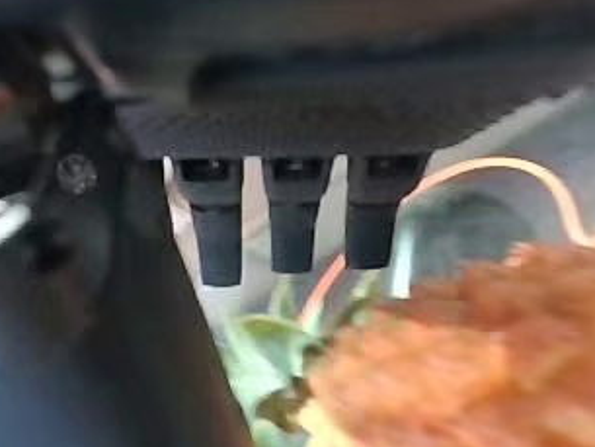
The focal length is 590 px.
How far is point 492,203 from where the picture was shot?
0.322 metres

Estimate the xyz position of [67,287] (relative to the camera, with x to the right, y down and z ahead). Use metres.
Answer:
(-0.025, 0.007, 0.061)

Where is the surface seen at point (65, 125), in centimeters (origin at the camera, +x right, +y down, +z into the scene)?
(-2.4, -1.0, 6.1)

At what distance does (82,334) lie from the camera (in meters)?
0.063

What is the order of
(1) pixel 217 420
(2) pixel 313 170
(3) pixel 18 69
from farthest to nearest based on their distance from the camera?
(2) pixel 313 170, (1) pixel 217 420, (3) pixel 18 69

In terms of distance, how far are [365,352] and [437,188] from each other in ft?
0.831

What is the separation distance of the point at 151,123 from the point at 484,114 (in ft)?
0.121

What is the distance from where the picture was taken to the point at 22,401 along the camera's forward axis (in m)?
0.061

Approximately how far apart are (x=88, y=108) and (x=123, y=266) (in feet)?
0.057

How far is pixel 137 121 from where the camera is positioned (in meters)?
0.068

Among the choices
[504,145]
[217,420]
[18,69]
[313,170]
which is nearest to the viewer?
[18,69]

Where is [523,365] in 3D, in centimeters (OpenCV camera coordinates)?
(4.5, 2.9, 12.0)

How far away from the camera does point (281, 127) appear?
0.234ft

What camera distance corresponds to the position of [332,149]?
7.8cm

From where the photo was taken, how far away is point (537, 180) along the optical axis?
0.303 meters

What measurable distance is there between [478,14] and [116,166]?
39 mm

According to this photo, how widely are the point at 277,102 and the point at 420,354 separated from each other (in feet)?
0.244

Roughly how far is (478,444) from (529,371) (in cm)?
1.8

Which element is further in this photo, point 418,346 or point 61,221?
point 418,346

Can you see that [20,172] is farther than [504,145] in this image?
No

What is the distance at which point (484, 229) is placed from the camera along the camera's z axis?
318 millimetres

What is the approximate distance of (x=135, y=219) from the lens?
6.9 centimetres
